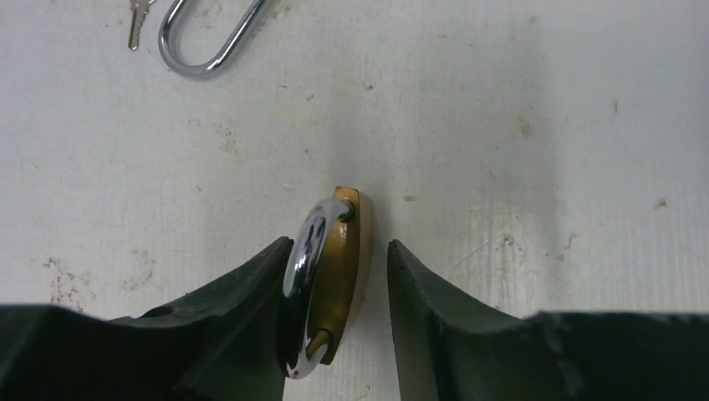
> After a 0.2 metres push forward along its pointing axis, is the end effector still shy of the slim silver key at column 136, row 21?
Nope
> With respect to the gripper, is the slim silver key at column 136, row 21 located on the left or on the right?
left
